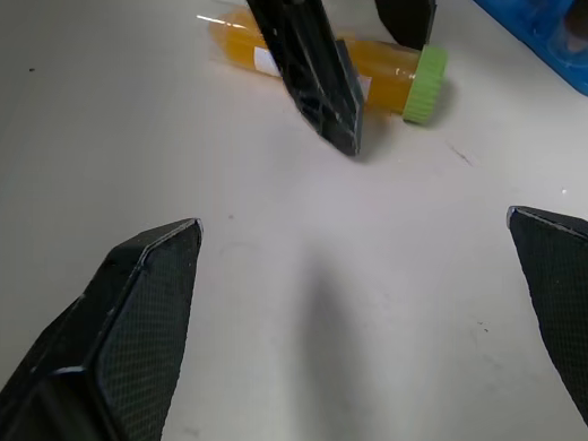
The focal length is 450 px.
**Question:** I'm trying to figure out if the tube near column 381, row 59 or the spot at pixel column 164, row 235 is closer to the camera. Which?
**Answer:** The spot at pixel column 164, row 235.

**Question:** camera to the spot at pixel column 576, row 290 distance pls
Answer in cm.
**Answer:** Approx. 7.4 centimeters.

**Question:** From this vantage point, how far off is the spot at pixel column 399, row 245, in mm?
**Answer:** Approx. 174 millimeters.

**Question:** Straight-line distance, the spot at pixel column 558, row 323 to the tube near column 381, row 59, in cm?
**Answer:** Approx. 14.3 centimeters.

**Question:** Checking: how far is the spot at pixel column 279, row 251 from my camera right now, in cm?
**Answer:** Approx. 17.1 centimeters.

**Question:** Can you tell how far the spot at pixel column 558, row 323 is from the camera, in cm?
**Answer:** Approx. 8.0 centimeters.

